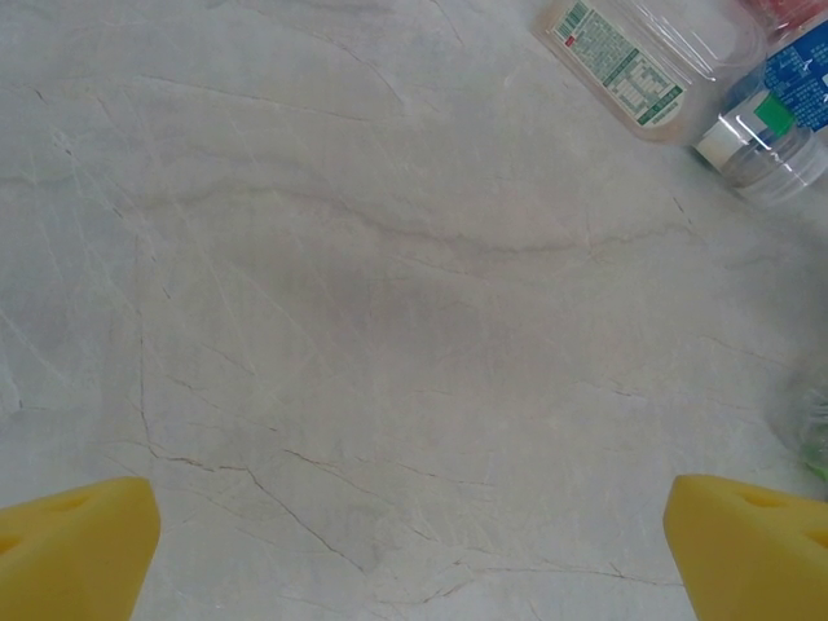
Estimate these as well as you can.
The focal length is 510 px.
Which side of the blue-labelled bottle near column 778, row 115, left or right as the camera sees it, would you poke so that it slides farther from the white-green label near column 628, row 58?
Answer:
left
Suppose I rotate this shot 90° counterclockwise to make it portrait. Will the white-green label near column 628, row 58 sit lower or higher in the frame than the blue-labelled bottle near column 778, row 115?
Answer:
lower
